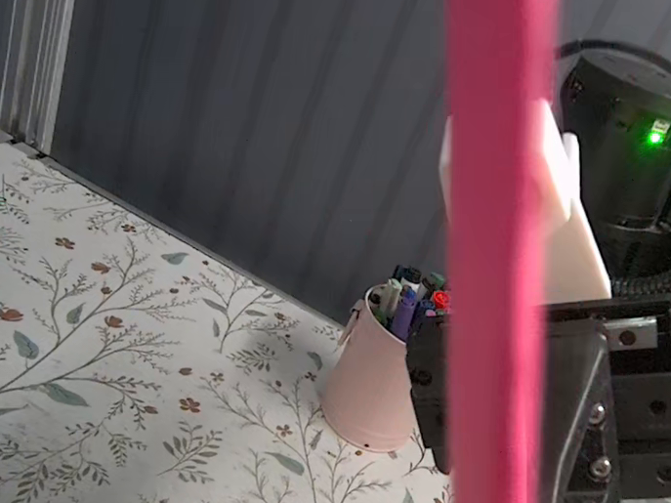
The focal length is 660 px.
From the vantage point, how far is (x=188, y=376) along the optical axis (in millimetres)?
591

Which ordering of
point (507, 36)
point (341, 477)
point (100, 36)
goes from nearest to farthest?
point (507, 36)
point (341, 477)
point (100, 36)

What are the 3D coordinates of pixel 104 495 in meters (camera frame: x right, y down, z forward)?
(-0.152, 0.157, 0.465)

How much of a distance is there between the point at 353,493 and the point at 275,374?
5.59 inches

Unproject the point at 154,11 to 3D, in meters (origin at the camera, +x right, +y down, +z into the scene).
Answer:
(-0.175, -0.225, 0.779)

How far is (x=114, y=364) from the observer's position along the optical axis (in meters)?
0.573

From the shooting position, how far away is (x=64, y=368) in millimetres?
552

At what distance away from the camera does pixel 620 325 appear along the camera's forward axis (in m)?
0.227

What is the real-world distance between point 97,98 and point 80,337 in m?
0.337

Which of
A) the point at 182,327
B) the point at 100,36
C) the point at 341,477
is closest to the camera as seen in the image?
the point at 341,477

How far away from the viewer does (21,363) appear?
54.2cm

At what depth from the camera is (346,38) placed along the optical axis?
2.358 ft

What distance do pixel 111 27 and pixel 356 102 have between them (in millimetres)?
271

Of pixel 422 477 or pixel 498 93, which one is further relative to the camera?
pixel 422 477

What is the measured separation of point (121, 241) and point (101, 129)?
0.598 ft

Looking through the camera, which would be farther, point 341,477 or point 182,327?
point 182,327

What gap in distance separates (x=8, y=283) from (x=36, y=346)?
2.93 inches

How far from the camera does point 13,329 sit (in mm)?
568

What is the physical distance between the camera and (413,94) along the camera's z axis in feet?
2.333

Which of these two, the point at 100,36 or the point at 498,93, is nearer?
the point at 498,93

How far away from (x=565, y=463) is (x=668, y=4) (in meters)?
0.553

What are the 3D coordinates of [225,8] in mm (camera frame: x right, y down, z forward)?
(-101, -225, 752)

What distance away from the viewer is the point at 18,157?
2.547 ft
